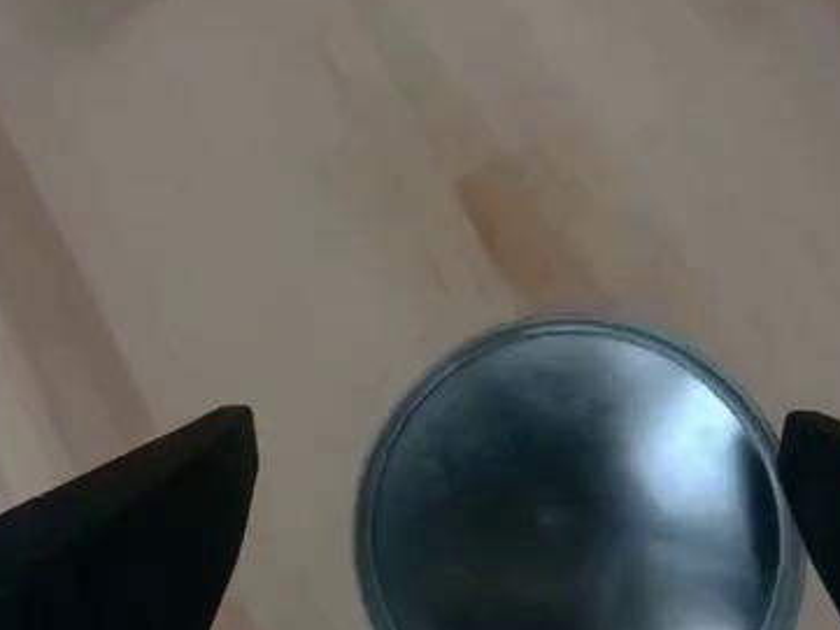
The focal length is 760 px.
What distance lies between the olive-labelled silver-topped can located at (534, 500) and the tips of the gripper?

about 0.5 inches

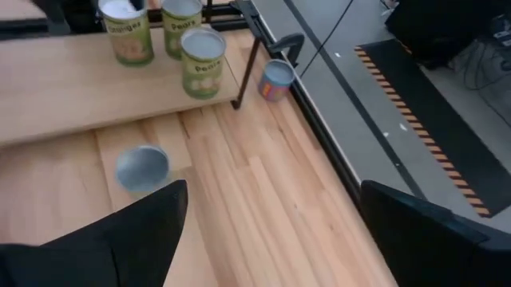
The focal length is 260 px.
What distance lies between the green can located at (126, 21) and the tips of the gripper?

about 15.6 inches

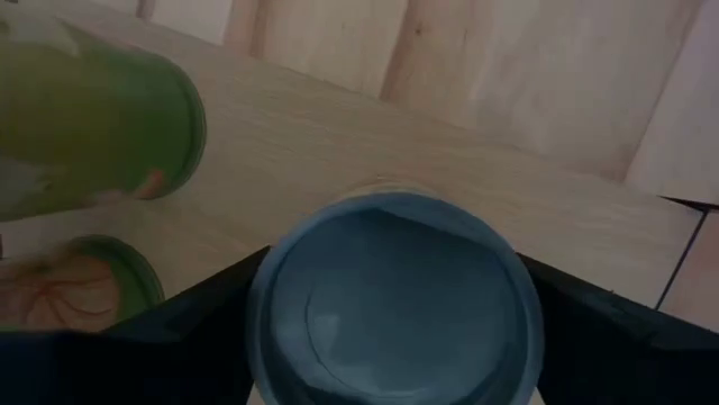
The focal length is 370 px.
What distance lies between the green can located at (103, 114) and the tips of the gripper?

about 3.9 inches

